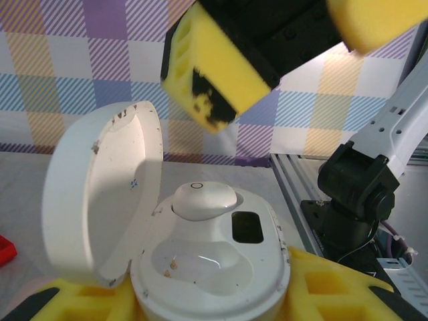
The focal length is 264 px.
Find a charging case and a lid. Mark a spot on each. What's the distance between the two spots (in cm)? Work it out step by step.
Charging case: pixel (214, 294), depth: about 5.4 cm
Lid: pixel (101, 194), depth: about 6.2 cm
Gap in the image plane: about 3.3 cm
Depth gap = 6.2 - 5.4 = 0.8 cm
Straight-line distance = sqrt(gap in the image plane^2 + depth gap^2) = sqrt(3.3^2 + 0.8^2) = 3.4 cm
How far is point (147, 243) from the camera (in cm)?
6.8
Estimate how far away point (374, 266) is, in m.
0.36
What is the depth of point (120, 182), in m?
0.07
